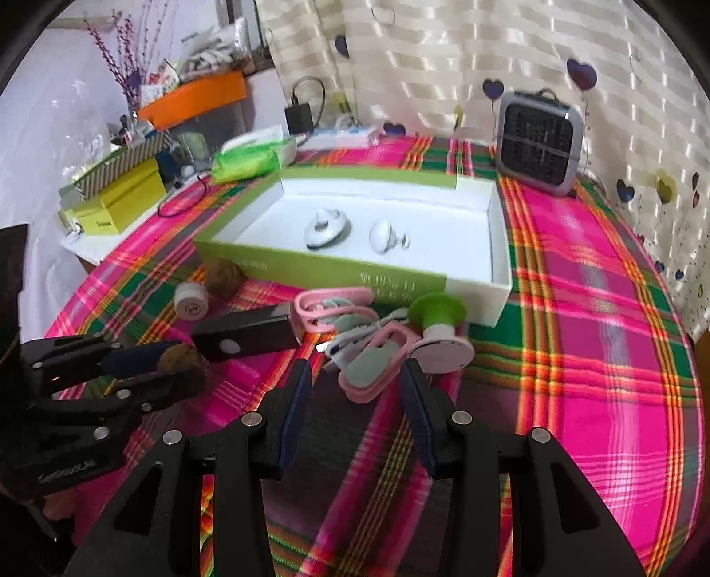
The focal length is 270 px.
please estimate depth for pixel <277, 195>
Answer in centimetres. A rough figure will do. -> ~30 cm
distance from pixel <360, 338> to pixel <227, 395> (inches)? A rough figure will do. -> ~3 in
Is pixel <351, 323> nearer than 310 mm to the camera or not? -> Yes
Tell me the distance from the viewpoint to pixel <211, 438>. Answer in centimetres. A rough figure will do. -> ~7 cm
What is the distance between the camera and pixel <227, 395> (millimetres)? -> ~142 mm
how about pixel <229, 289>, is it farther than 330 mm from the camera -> No
